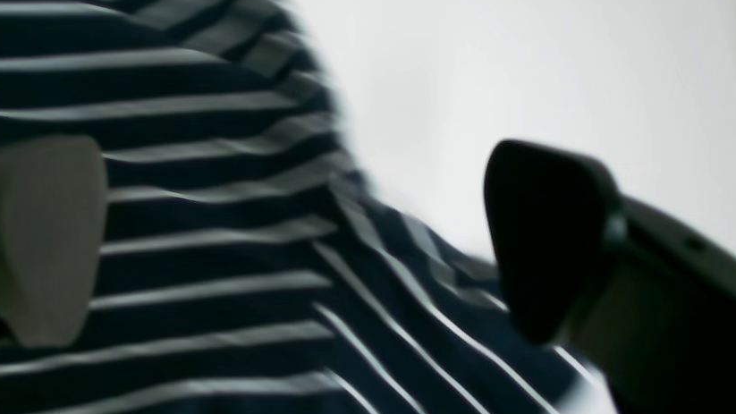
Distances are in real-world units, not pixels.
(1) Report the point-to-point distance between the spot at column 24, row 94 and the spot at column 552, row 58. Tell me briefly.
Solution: 373 mm or so.
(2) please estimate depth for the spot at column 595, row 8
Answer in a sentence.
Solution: It's about 442 mm away.
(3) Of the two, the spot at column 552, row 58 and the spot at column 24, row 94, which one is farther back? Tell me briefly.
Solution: The spot at column 552, row 58, I'd say.
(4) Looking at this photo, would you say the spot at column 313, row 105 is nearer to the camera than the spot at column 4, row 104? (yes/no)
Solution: No
